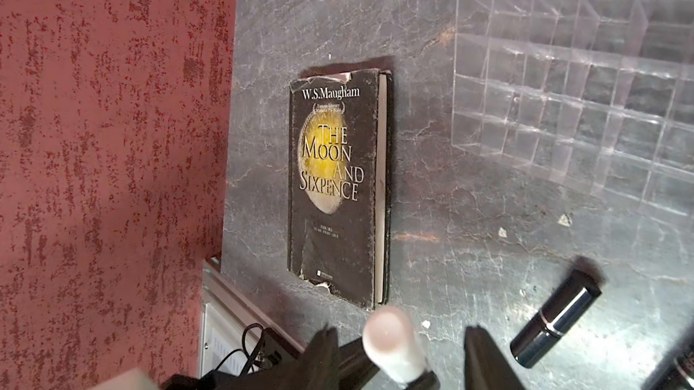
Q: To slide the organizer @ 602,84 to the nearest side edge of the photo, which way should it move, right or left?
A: Right
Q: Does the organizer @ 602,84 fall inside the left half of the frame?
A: No
